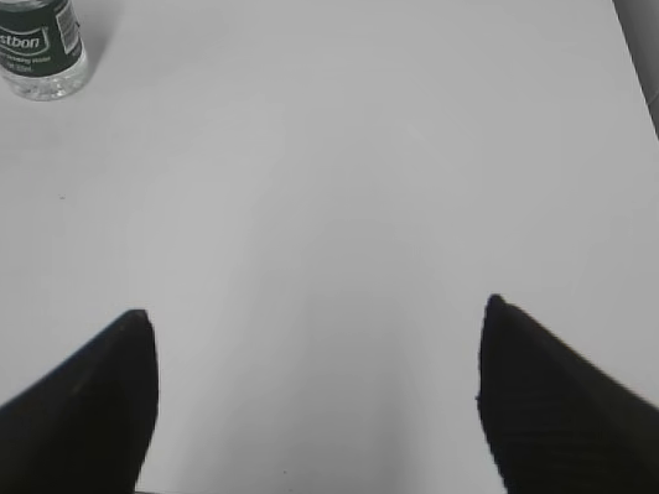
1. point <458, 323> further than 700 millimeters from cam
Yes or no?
no
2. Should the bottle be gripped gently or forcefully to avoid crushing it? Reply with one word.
Gently
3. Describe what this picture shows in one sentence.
A mostly empty, pale table surface is seen from above, with the lower part of a clear bottle with a dark green label at the top left and two black gripper fingers at the bottom corners.
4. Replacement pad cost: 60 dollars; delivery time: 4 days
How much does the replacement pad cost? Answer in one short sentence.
The replacement pad costs 60 dollars.
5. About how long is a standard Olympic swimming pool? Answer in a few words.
About 50 metres
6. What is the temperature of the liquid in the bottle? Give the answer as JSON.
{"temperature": null, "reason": "can't tell from a photo"}
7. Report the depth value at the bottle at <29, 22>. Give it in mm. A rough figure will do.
Somewhere near 401 millimeters.
